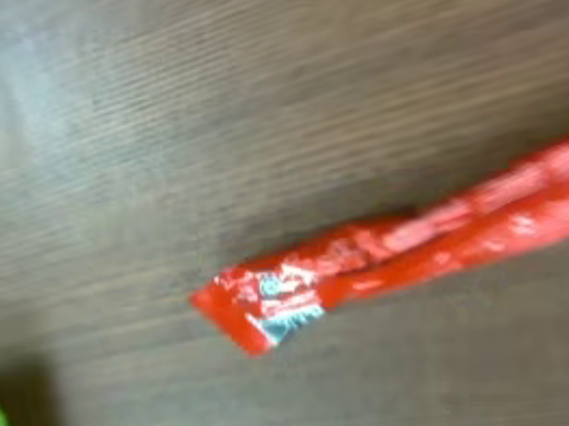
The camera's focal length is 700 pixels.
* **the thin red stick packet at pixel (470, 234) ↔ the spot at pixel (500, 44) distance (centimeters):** 5.3
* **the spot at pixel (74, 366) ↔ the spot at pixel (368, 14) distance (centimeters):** 16.7
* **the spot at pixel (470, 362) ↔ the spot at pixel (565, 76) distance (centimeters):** 9.1
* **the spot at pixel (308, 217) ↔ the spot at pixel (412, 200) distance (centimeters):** 3.3
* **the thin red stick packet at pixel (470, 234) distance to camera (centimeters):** 21.1
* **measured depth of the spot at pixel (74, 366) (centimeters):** 26.5
